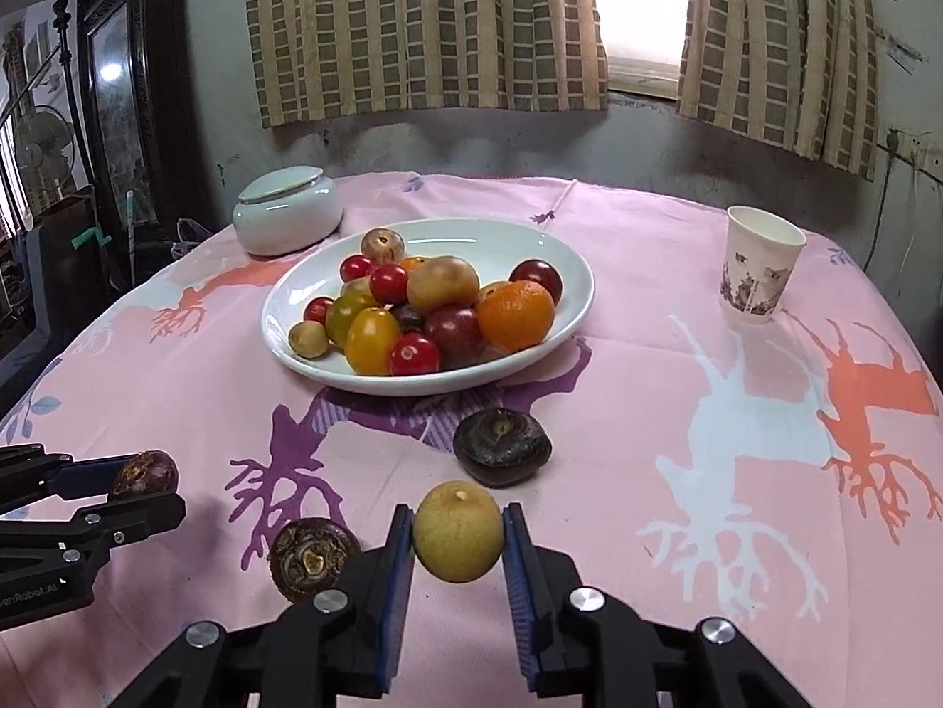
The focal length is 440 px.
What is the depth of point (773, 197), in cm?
73.5
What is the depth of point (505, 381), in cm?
27.7
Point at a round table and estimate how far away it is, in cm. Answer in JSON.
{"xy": [821, 482], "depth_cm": 18.6}
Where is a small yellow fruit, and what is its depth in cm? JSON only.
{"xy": [458, 540], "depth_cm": 10.4}
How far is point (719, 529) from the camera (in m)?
0.185
